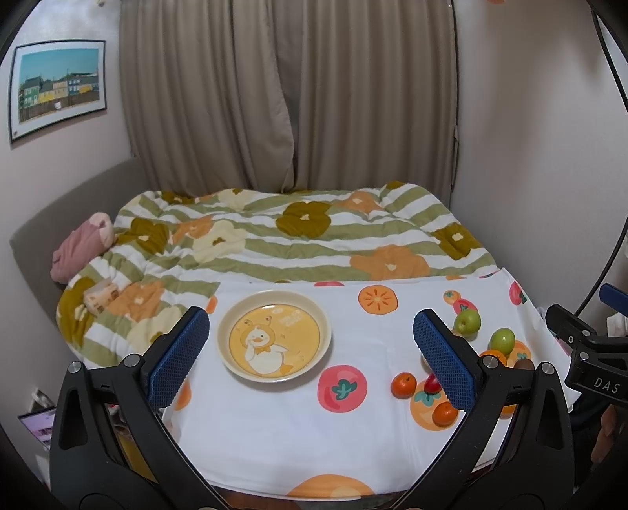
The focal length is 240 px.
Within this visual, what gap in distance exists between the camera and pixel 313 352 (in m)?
0.368

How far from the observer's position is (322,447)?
0.767 ft

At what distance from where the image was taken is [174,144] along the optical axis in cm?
128.4

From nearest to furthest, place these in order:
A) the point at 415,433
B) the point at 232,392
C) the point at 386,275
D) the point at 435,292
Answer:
the point at 415,433 < the point at 232,392 < the point at 435,292 < the point at 386,275

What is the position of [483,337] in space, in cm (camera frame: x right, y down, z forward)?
(32.8, 18.9, 35.1)

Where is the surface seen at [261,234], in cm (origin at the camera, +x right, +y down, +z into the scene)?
(-21.9, -2.3, 103.3)

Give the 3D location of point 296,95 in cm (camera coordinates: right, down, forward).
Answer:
(-9.0, -80.3, 118.1)

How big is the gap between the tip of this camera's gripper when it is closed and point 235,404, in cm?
29.1

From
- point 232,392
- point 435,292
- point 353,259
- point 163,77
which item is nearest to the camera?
point 232,392

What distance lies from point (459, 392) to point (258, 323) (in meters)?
0.405

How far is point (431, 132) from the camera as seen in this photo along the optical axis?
125.5 cm

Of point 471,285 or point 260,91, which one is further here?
point 260,91

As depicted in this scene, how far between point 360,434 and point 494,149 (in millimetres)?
1295

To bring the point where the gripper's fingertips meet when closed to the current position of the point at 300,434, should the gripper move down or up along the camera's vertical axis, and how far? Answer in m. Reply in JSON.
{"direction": "down", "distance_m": 0.233}

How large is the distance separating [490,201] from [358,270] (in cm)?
85.3

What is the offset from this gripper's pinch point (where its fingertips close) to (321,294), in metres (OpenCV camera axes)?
(0.019, 0.079, 0.367)

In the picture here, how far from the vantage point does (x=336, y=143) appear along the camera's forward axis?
4.346 ft

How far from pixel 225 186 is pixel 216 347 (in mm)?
1269

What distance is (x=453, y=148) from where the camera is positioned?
125.3 cm

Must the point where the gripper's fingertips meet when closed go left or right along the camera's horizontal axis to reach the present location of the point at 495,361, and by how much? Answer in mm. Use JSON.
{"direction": "right", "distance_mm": 68}

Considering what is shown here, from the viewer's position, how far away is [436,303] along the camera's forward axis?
44.5 cm

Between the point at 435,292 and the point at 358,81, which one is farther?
the point at 358,81

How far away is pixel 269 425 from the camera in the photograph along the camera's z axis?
0.864ft

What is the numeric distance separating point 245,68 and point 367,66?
659 mm

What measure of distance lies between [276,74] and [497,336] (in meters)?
1.343

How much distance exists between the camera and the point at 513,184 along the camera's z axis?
807mm
